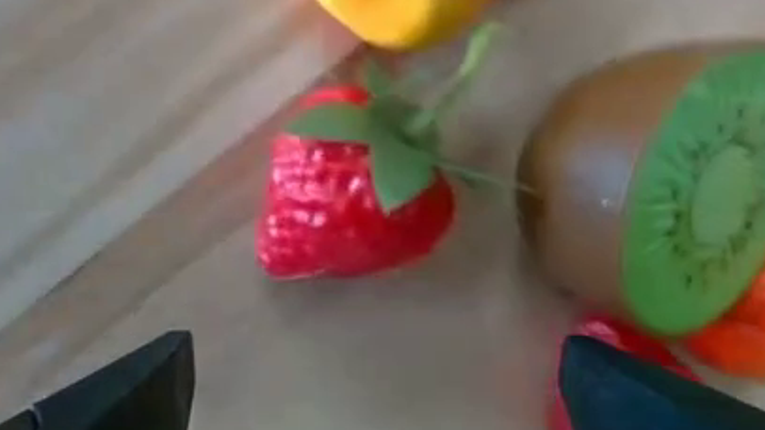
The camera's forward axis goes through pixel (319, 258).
How far is the halved kiwi from the fingertips along the camera's axes (x forward, y right, z down)? Express x, y, z in inches as the signed offset from the fingertips to it. Answer: (-0.8, 1.7, -1.2)
